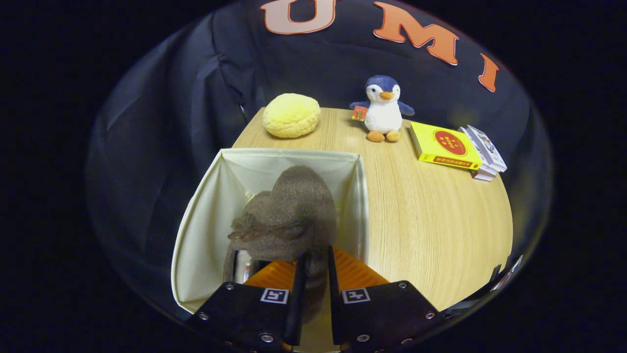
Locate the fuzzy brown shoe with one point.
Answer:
(289, 211)

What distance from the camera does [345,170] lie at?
0.207 m

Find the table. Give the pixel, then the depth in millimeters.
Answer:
[431,215], 310 millimeters

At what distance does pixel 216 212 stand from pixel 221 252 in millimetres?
78

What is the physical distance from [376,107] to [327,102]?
1.084 ft

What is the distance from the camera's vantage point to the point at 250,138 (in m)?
0.465

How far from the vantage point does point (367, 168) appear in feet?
1.280

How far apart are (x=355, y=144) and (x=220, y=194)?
373 millimetres

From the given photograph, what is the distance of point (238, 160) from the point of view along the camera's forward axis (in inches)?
8.46

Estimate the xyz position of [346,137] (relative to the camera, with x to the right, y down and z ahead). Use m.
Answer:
(0.083, -0.157, 0.458)

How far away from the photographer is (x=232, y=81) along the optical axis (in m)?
0.539

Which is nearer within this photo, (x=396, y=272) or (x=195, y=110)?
(x=396, y=272)

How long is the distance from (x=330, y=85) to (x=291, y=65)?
0.200 metres

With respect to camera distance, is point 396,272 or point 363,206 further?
point 396,272

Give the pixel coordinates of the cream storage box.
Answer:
(195, 236)

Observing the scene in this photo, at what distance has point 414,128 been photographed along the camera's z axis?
0.443 metres

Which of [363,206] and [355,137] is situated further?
[355,137]

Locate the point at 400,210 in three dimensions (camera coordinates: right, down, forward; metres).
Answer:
(0.184, 0.070, 0.324)

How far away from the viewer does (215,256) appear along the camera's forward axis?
0.601 ft

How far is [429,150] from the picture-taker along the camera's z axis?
14.93 inches
